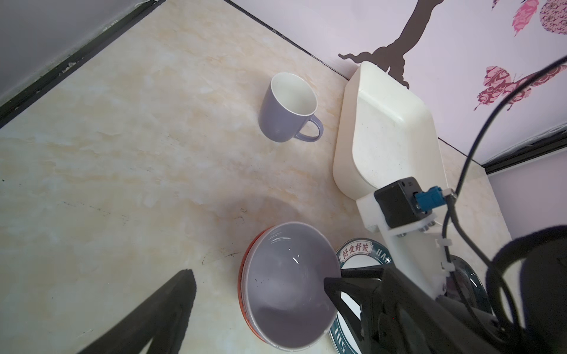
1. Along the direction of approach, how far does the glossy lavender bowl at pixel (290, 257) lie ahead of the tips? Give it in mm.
132
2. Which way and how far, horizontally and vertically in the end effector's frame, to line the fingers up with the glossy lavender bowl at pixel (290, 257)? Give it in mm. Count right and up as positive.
[9, -136]
